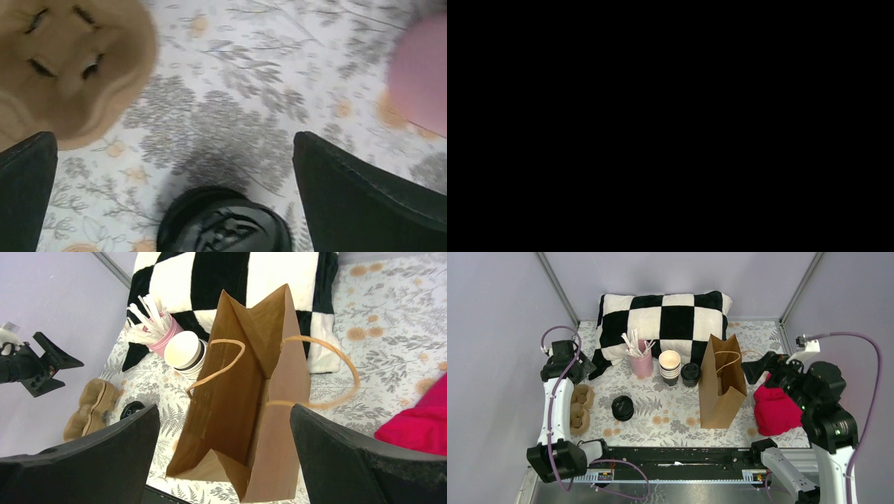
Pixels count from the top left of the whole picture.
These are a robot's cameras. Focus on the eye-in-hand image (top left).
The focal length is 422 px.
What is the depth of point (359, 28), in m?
0.347
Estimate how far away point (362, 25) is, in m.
0.347
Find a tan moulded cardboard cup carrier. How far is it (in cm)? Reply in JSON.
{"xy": [10, 87], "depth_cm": 24.5}
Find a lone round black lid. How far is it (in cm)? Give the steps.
Position in the image: (224, 247)
Opposite edges: (156, 249), (291, 249)
Size in pixels = 291 - 156 = 135 px
Physical size ~ 10.1 cm
Distance from the camera = focal length * physical size / size in pixels = 422 * 10.1 / 135 = 31.6 cm
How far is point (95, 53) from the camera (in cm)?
27.2
